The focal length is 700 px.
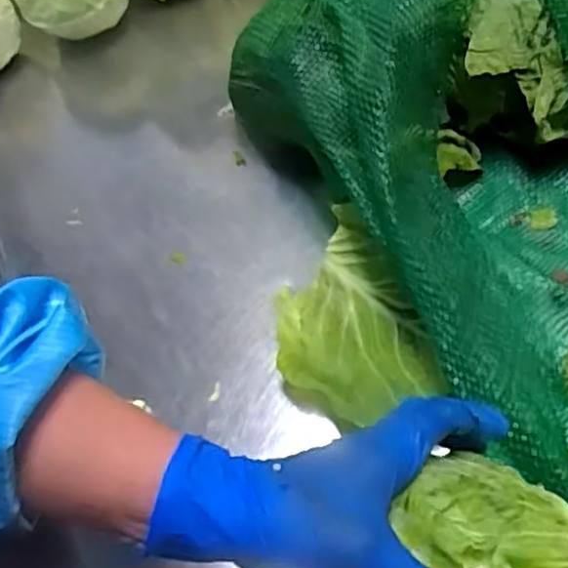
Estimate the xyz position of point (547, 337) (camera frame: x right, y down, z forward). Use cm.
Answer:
(19.0, 3.8, 50.0)

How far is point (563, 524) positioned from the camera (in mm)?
326

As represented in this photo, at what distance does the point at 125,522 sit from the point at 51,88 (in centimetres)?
69.6

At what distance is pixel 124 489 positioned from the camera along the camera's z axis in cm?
35.4

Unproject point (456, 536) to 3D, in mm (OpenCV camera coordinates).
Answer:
(78, 113, 327)

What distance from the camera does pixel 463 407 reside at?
37.6 centimetres

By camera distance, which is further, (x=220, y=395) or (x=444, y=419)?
(x=220, y=395)

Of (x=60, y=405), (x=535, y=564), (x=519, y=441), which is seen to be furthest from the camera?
(x=519, y=441)

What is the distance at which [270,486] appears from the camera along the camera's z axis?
0.34 metres

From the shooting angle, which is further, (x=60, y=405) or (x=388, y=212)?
(x=388, y=212)

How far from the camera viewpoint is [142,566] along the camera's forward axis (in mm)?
499

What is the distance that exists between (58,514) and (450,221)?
12.64 inches

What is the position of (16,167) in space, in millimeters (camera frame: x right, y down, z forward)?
(-303, -134, 818)

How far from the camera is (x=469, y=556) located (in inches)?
13.17

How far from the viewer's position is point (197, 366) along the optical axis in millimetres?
573

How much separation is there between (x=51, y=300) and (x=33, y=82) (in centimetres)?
61.8

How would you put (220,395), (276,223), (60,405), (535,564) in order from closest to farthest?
(535,564) → (60,405) → (220,395) → (276,223)

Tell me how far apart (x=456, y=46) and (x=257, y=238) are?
24.4 centimetres

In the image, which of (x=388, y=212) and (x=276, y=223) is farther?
(x=276, y=223)

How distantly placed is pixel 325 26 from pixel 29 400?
1.233ft

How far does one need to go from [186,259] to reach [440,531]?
0.37 meters

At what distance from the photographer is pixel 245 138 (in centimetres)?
71.6

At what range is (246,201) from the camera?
2.191 feet
